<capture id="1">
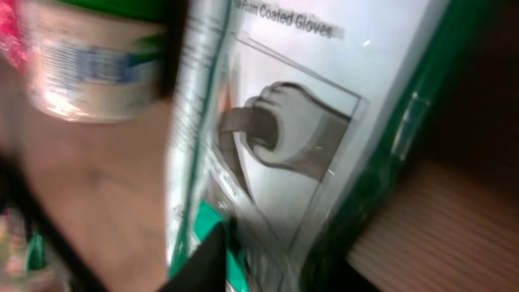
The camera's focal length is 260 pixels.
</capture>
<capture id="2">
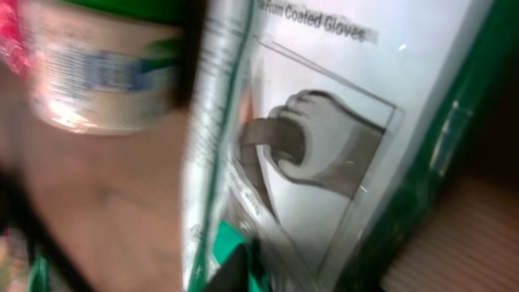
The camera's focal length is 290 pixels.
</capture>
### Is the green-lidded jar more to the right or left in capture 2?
Left.

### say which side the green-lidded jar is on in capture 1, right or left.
Left.

